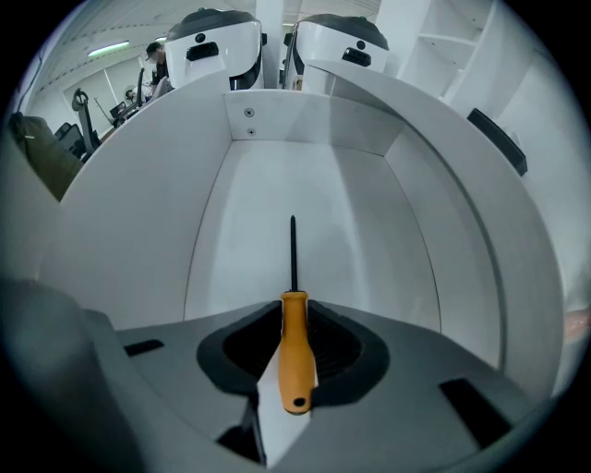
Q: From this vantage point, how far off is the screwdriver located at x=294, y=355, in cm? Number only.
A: 9.9
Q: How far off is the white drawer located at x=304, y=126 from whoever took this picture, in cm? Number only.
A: 18.6
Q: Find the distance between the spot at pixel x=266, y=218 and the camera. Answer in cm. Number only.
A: 14.4
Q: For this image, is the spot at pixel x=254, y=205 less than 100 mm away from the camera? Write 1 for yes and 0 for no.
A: 0
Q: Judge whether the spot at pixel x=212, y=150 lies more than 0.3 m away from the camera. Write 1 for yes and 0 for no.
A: 0
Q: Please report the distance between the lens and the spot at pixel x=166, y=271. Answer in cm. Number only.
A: 8.3
